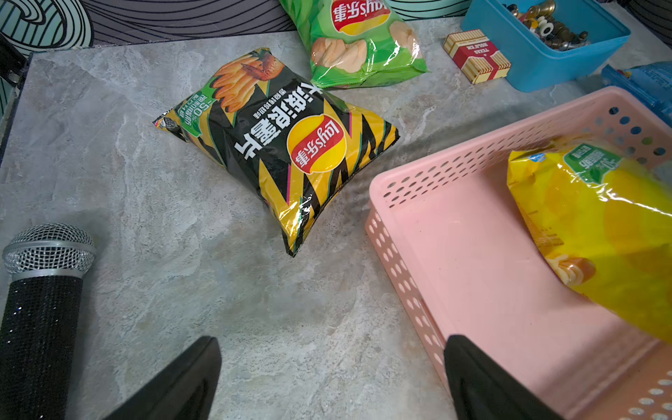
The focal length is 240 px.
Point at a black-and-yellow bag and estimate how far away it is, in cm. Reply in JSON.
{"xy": [292, 140], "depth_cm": 22.1}
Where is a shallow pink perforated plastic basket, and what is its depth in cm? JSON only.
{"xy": [477, 285], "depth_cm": 24.7}
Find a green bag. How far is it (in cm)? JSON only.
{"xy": [362, 46], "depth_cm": 29.0}
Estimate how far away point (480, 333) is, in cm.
22.9
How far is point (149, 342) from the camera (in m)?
0.204
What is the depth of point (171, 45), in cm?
35.3
